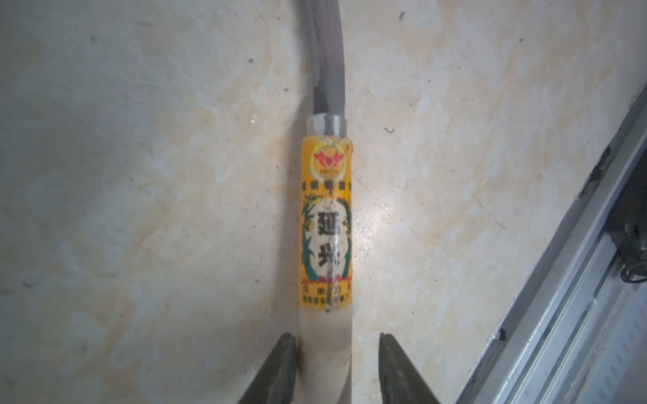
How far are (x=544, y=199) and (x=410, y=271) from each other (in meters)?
0.115

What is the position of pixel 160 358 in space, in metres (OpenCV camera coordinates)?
(-0.066, 0.052, 0.086)

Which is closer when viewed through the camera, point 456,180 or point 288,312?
point 288,312

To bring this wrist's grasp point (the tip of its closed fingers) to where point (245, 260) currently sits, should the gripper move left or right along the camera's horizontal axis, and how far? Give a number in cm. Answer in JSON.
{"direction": "left", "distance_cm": 3.6}

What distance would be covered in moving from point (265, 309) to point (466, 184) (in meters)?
0.125

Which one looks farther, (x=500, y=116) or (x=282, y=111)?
(x=500, y=116)

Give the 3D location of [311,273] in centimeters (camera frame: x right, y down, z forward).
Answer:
(-0.7, 2.1, 8.4)

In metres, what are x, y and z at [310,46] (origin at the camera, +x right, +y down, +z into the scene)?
(-0.008, -0.066, 0.095)

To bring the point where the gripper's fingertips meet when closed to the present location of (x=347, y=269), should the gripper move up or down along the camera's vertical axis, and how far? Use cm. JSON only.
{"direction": "up", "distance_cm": 3.0}

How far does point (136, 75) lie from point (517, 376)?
0.859 ft

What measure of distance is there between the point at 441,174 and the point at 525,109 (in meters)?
0.076

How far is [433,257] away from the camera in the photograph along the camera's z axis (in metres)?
0.128

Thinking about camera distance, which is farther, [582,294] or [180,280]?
[582,294]

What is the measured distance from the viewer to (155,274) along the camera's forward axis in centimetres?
8.4

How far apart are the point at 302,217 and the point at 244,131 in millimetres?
40

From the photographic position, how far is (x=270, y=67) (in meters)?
0.091

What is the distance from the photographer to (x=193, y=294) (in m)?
0.089

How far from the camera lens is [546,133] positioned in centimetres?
15.0

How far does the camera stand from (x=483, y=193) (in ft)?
0.448

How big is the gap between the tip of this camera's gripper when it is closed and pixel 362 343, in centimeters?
2.8

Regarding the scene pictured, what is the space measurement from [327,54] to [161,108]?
66 millimetres

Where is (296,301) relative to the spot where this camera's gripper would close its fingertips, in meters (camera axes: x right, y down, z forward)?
(-0.016, -0.013, 0.007)

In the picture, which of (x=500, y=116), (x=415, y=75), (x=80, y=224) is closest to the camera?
(x=80, y=224)

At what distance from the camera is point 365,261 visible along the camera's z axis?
0.113 m

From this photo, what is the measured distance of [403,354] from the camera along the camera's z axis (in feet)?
0.262

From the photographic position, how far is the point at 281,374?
2.78 inches

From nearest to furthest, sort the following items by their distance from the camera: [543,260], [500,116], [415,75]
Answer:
[415,75]
[500,116]
[543,260]
